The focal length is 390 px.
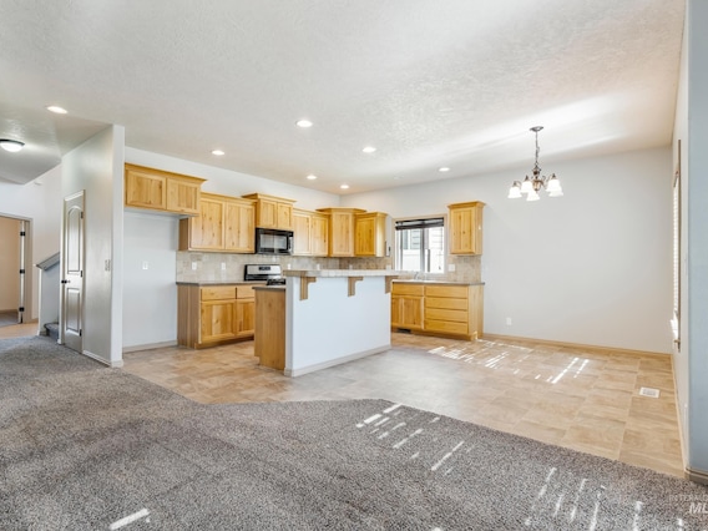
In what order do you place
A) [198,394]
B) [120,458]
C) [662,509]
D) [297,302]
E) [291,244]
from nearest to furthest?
[662,509]
[120,458]
[198,394]
[297,302]
[291,244]

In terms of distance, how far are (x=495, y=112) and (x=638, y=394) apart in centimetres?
297

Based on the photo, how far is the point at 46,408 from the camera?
3.05 m

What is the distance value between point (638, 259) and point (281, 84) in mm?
5038

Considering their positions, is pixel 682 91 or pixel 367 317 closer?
pixel 682 91

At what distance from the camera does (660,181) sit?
17.0 feet

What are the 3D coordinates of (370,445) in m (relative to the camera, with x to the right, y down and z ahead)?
(0.10, 1.14, 2.48)

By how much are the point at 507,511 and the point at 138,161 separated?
18.5 feet

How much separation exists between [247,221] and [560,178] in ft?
15.8

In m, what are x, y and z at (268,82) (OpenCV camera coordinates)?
(-0.73, -1.57, 3.35)

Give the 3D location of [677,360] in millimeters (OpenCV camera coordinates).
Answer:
(2821, 831, 3505)

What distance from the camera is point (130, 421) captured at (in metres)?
2.79

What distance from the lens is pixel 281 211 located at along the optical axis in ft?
22.1

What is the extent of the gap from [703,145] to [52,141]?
636 centimetres

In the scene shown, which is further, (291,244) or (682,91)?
(291,244)

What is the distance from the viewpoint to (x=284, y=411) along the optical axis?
3038mm

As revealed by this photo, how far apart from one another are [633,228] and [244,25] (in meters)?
5.35

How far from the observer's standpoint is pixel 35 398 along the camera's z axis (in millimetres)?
3278

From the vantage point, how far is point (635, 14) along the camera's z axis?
2483 millimetres

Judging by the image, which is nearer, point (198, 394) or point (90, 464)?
point (90, 464)

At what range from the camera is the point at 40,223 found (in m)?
8.00

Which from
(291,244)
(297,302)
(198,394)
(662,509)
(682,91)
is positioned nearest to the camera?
(662,509)

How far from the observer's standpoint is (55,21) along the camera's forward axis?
2500 millimetres
